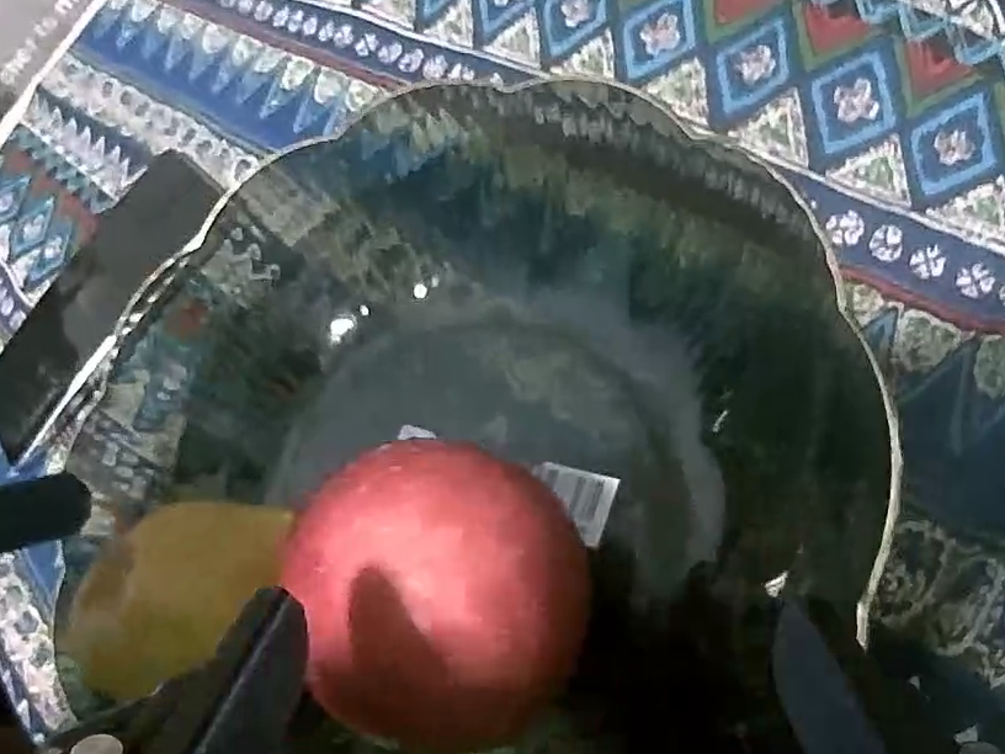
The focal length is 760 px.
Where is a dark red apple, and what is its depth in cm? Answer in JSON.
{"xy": [435, 566], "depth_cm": 14.0}
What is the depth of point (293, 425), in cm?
25.5
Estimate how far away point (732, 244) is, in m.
0.175
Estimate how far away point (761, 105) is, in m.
0.223
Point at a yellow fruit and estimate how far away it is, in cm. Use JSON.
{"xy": [161, 593], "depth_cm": 17.8}
